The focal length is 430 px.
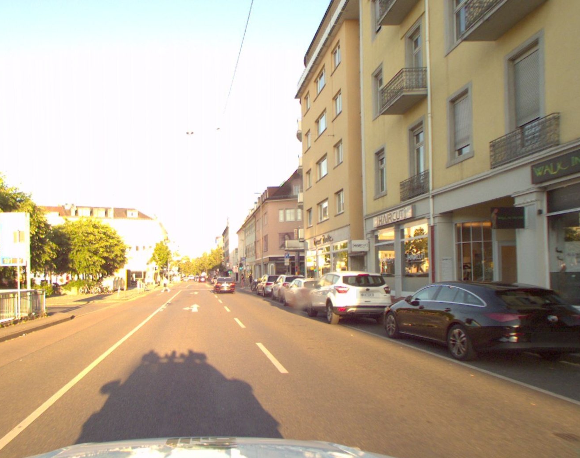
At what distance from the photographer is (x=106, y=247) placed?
39.2 m

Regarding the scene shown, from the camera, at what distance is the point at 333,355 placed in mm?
8264

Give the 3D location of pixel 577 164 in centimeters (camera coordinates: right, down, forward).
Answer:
(655, -142, 1222)

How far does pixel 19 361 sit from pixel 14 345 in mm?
2280

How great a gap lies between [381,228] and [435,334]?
1379 cm

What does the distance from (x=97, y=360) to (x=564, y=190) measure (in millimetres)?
12271

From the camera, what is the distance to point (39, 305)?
1473cm

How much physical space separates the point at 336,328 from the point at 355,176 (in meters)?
16.5

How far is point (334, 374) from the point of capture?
666 centimetres

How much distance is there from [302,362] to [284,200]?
49.7 meters

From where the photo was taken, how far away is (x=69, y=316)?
15.5 meters

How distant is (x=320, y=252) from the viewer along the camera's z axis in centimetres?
3411

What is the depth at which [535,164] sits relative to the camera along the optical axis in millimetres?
13345

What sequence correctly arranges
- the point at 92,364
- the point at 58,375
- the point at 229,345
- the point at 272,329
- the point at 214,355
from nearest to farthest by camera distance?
the point at 58,375, the point at 92,364, the point at 214,355, the point at 229,345, the point at 272,329

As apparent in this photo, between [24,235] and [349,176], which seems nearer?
[24,235]

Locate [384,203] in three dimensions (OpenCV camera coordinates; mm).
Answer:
(4307, -1097, 22888)

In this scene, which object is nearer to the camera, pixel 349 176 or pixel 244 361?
pixel 244 361

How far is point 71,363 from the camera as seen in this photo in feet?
22.8

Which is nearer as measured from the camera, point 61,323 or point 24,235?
point 24,235

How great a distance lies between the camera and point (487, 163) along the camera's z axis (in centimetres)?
1552

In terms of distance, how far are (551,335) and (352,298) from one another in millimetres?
6220

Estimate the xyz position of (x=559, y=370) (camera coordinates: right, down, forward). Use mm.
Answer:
(4121, 2263, 7739)

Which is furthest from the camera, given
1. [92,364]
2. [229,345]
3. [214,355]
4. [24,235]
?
[24,235]
